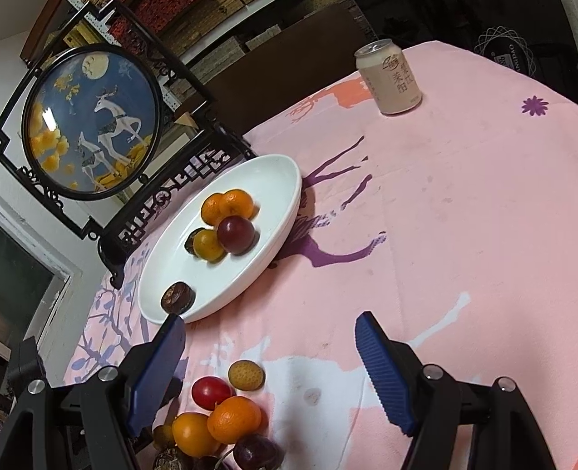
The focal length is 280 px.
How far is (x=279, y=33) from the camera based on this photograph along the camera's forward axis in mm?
871

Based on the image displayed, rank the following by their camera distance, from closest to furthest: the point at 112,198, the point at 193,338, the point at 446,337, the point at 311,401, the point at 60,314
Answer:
the point at 446,337
the point at 311,401
the point at 193,338
the point at 60,314
the point at 112,198

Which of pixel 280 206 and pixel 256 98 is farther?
pixel 256 98

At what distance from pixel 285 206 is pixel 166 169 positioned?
0.996ft

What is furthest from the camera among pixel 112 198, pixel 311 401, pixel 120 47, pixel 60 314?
pixel 112 198

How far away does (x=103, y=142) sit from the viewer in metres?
0.415

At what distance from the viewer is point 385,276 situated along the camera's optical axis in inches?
7.42

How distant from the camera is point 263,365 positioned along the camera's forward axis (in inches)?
7.70

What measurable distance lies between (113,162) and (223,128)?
22.1 cm

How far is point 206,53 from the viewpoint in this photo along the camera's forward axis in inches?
39.82

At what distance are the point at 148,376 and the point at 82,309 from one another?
1433mm

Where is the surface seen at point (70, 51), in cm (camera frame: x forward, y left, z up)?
(30.4, 38.7, 34.1)

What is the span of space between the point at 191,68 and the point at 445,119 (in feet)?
3.817

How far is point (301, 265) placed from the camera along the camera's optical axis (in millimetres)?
244

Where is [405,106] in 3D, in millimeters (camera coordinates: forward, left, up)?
(301, -146, 160)

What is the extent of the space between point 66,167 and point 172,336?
51.8cm

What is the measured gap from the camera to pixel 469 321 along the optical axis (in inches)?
5.18

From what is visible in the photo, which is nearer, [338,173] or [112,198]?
[338,173]

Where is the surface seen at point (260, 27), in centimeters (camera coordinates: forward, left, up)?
(92.9, 10.4, 86.5)

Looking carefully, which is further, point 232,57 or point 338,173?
point 232,57

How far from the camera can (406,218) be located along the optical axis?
209mm

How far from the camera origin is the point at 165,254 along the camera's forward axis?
38.6 centimetres

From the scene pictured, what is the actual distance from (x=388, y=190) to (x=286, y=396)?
189 mm
